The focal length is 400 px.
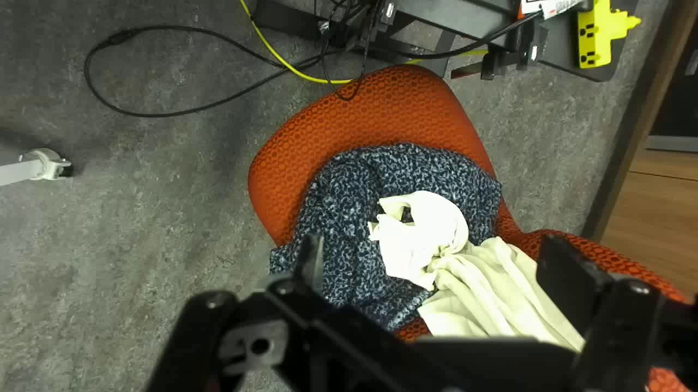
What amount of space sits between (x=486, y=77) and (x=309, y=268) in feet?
2.104

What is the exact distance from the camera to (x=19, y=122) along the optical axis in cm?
111.3

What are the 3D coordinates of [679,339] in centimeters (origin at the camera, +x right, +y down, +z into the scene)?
(9.2, 4.0, 11.2)

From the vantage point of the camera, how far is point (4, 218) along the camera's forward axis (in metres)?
1.142

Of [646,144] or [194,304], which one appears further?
[646,144]

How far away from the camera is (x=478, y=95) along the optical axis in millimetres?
1390

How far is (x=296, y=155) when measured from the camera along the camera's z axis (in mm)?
804

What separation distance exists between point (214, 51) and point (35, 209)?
0.691 m

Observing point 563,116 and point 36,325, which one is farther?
point 563,116

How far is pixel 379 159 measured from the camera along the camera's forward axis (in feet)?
2.567

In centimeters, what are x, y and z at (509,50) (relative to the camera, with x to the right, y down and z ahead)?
(23.6, -21.9, 59.5)

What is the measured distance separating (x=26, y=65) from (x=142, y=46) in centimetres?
30.3

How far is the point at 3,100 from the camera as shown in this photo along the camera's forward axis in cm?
109.5

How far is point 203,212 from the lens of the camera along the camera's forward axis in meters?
1.278

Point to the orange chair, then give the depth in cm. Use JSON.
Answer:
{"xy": [294, 168], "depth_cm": 80.6}

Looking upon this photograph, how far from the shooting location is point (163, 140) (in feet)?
3.950

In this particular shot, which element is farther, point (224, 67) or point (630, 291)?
point (224, 67)

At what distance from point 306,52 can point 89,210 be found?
2.662ft
